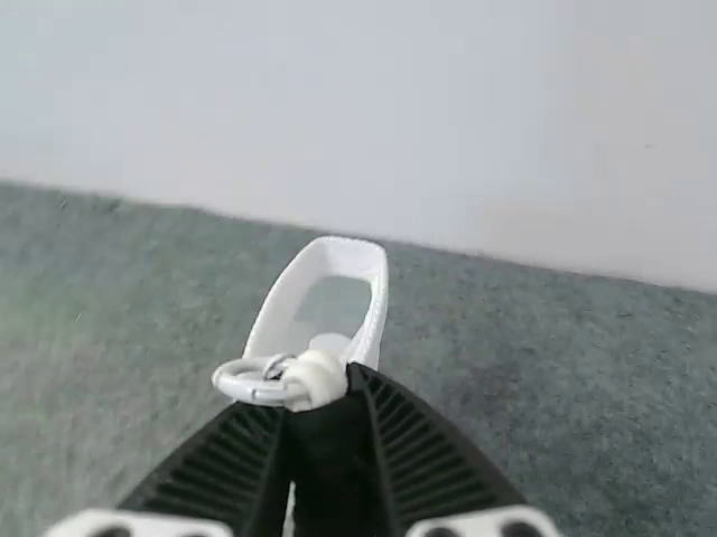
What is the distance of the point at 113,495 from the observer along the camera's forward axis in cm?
33.9

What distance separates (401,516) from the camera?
7.8 cm

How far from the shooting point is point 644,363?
39.9 centimetres

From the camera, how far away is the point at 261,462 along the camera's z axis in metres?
0.092

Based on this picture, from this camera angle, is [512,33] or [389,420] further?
[512,33]

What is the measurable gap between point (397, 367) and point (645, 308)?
22.1cm

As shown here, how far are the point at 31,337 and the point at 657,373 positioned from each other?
513mm

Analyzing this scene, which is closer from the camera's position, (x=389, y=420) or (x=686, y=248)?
(x=389, y=420)

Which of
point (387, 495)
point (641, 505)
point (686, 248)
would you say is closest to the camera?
point (387, 495)

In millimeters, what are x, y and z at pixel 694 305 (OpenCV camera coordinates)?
(277, 31, 431)

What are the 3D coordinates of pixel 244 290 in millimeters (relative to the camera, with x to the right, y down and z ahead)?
(-112, 19, 457)

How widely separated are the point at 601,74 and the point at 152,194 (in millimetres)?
461

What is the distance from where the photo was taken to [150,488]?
0.082 meters

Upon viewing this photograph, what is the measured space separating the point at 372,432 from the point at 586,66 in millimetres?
354

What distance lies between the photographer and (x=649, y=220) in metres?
0.446

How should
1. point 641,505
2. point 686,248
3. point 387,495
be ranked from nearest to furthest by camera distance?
1. point 387,495
2. point 641,505
3. point 686,248

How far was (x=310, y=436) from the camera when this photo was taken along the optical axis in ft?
0.342

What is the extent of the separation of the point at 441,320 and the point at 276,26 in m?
0.274

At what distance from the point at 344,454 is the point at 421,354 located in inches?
11.85

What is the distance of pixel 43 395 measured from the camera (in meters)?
0.394

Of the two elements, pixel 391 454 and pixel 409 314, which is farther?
pixel 409 314

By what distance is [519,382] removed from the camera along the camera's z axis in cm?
38.5

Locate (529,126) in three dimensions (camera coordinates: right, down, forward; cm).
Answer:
(13.2, -11.7, 41.5)
